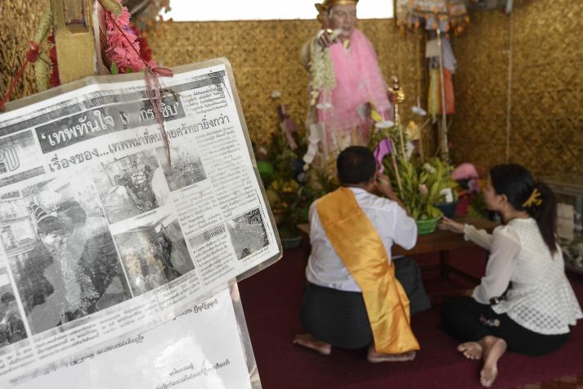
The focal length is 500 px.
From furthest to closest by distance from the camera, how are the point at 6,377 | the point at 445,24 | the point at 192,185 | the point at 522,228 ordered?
the point at 445,24 → the point at 522,228 → the point at 192,185 → the point at 6,377

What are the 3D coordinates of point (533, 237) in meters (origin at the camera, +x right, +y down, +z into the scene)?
(1.00, 0.18, 2.16)

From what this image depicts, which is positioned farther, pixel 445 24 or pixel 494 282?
pixel 445 24

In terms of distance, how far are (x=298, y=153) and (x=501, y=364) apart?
3.25 metres

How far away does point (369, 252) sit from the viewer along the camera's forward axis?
212 centimetres

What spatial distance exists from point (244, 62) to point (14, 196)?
215 inches

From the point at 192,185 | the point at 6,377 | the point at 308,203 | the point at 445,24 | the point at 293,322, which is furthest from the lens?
the point at 445,24

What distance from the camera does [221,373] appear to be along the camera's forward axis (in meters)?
0.77

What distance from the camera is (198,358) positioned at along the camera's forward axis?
747 mm

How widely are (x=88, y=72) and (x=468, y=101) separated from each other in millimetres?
5721

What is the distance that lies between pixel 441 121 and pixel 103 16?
19.2 feet

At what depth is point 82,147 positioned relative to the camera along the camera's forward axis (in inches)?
24.7

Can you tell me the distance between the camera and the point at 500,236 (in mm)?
2156

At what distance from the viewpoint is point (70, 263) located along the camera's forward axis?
61 cm

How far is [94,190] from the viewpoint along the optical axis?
0.63m

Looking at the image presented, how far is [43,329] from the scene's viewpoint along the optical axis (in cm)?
59

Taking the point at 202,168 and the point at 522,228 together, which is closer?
the point at 202,168

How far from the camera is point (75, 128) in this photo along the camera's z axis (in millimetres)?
627

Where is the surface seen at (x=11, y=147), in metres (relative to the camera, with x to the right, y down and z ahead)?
(-0.34, -0.06, 0.59)

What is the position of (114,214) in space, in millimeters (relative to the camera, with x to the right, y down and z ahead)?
(-230, 27, 638)

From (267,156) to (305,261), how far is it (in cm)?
210

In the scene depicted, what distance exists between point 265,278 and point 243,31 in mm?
3382

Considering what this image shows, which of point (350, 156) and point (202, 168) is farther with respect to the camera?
point (350, 156)
